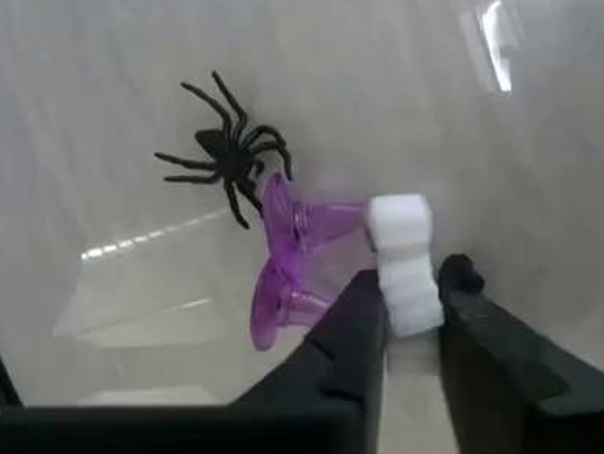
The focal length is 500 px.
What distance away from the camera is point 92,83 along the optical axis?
10.3 centimetres

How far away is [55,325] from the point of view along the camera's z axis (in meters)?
0.130

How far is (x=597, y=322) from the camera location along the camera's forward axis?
0.074 m

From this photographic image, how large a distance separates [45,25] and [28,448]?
9.1 cm

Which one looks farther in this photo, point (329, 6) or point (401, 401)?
point (401, 401)

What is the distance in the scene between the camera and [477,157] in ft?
0.246

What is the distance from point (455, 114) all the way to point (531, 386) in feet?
0.132

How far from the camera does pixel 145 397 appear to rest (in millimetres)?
125

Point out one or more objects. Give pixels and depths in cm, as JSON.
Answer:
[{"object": "black spider", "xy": [227, 151], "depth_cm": 9.4}, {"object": "white trinket", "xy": [404, 260], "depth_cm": 8.8}]

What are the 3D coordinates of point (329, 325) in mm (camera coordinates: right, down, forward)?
(5, 16, 81)

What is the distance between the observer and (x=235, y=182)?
9.6 cm

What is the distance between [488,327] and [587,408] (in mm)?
24

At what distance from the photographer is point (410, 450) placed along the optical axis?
0.335ft

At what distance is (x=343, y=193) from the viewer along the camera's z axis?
89 millimetres

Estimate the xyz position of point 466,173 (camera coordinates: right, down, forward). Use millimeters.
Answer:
(26, -8, 76)

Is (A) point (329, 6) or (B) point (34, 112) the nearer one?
(A) point (329, 6)

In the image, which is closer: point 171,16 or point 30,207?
point 171,16

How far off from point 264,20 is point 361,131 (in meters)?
0.024
